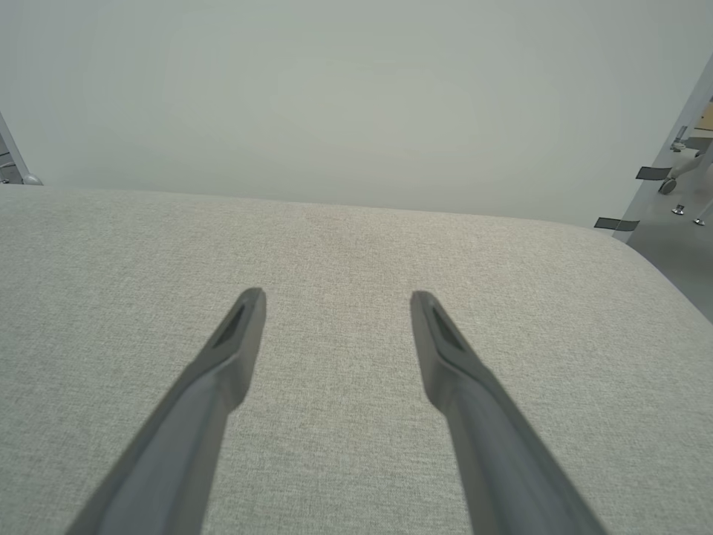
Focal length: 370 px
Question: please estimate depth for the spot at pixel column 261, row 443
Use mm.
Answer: That's 213 millimeters.

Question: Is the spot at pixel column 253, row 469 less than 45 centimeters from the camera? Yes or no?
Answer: Yes

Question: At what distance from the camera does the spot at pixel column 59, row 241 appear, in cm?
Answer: 34.3 centimeters, roughly.

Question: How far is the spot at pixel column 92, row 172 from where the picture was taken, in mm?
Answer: About 711 millimeters from the camera.

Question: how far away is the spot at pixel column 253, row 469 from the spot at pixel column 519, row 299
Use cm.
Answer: I'd say 26.5 centimeters.

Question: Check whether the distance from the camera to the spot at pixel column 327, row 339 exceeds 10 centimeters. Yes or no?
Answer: Yes

